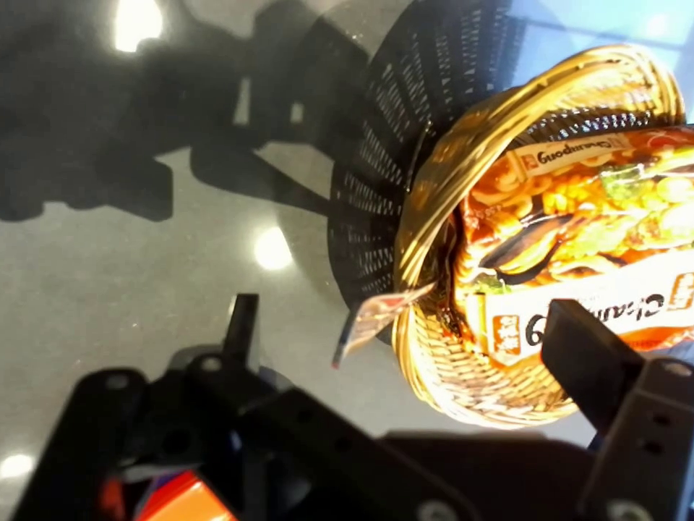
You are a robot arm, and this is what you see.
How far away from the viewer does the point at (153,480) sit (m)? approximately 0.111 m
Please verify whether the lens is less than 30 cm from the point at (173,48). yes
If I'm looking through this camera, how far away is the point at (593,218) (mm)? approximately 218 mm
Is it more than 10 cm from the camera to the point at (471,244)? yes
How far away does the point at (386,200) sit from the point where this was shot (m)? approximately 0.271 m
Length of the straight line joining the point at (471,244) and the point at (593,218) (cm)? approximately 4.9 cm
